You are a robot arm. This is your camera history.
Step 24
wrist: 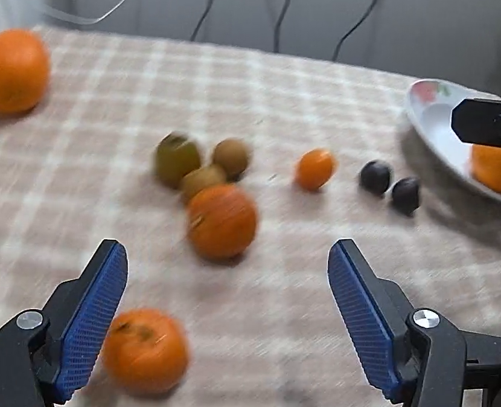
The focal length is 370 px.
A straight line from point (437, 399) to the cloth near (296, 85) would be 32.7cm long.
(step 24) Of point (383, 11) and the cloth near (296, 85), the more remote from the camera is point (383, 11).
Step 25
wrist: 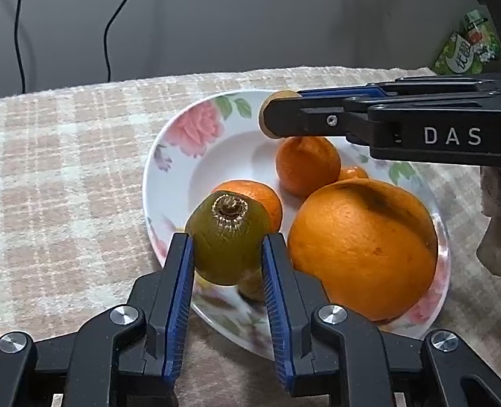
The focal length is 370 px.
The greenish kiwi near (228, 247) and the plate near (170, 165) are 8.0cm apart.
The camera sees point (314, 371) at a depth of 7.3cm.
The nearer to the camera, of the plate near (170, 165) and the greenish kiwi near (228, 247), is the greenish kiwi.
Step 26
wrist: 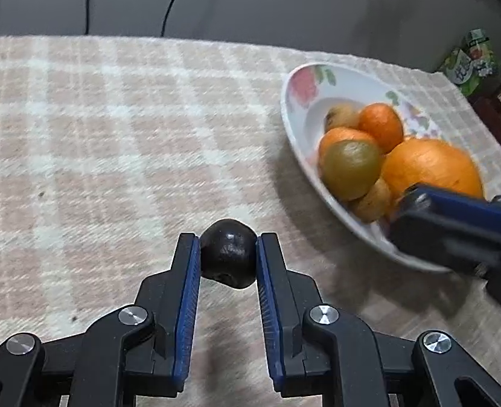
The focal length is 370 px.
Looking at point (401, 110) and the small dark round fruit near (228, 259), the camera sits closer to the small dark round fruit near (228, 259).
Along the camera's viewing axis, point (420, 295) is 21.5cm out.
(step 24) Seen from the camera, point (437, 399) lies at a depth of 5.7cm.
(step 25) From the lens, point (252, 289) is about 16.4cm away.
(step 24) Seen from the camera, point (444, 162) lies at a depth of 25.7cm.
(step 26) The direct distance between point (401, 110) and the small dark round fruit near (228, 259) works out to 24.0cm.
